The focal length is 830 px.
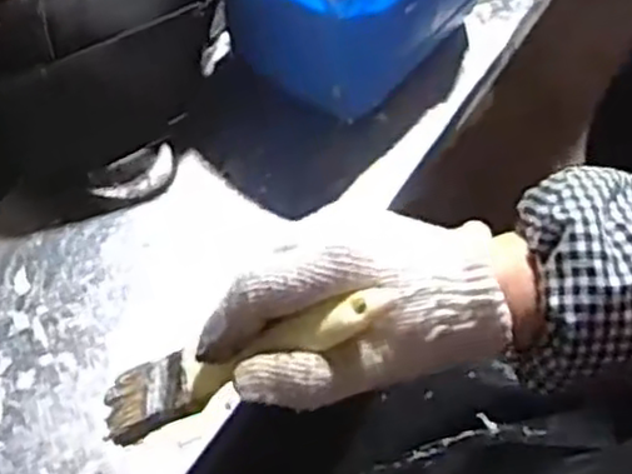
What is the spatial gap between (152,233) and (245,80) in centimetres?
14.1

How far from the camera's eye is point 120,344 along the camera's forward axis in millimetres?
496

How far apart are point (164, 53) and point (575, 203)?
0.991ft

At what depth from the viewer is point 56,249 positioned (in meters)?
0.531

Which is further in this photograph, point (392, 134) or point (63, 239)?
point (392, 134)

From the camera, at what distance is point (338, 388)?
340mm

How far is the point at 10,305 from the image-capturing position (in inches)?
19.90

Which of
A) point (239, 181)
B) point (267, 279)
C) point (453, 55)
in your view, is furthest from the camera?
point (453, 55)

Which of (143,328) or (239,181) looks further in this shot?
(239,181)

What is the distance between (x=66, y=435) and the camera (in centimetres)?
46.2

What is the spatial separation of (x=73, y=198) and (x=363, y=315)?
0.284 m

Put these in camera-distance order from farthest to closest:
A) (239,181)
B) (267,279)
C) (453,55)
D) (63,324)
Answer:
(453,55) → (239,181) → (63,324) → (267,279)

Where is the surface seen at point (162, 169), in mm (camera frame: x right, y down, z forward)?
(-108, -47, 569)

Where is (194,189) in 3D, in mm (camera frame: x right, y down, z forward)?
(-83, -32, 555)

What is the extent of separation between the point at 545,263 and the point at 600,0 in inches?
60.80

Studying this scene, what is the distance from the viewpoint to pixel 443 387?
2.103ft

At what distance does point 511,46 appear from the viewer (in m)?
0.670

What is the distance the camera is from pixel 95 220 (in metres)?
0.545

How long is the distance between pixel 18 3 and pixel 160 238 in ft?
0.578

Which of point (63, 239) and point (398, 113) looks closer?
point (63, 239)

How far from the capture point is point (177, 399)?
0.384 meters

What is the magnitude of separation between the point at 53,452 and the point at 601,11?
157.3 centimetres

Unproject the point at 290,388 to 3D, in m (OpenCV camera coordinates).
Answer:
(-0.011, 0.061, 0.338)
